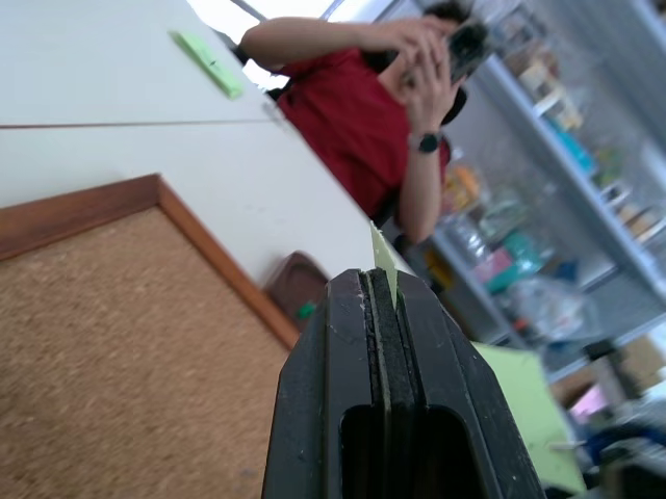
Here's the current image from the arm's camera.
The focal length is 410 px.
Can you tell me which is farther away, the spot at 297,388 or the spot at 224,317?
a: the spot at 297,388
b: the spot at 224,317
b

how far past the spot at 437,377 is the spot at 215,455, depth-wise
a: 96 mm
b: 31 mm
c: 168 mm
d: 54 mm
a

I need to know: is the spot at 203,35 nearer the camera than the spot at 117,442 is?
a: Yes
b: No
b

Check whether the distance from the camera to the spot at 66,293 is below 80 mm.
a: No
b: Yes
a

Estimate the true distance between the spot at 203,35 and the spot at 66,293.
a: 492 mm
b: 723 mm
a

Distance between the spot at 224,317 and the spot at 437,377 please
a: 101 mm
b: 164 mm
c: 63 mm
b

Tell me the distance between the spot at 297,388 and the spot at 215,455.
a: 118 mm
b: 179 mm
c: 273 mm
a

